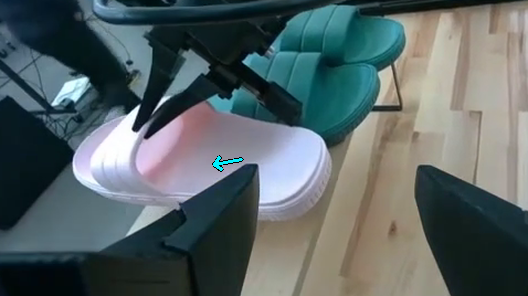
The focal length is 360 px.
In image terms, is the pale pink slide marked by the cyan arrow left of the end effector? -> yes
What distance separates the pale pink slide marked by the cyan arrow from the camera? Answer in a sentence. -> The pale pink slide marked by the cyan arrow sits about 32.1 cm away.
